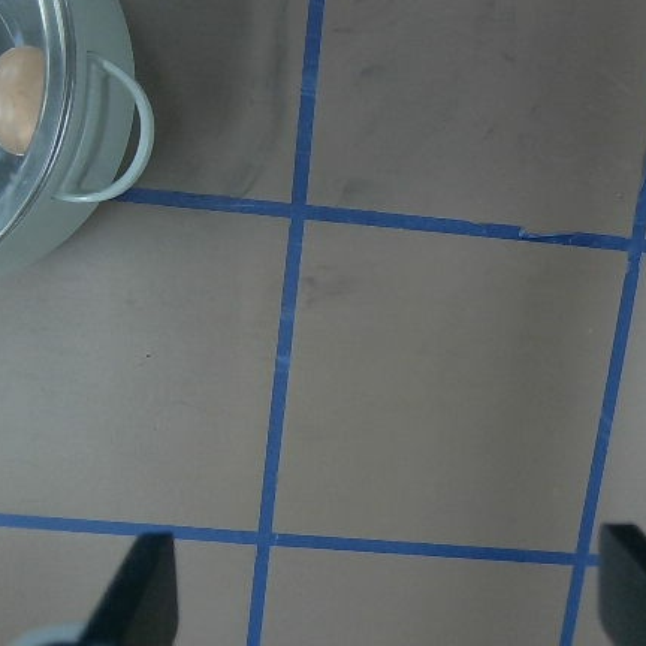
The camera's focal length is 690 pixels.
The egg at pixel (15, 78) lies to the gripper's left.
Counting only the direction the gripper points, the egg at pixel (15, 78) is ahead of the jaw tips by 0.23 m.
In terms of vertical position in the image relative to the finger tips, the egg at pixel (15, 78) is further up.
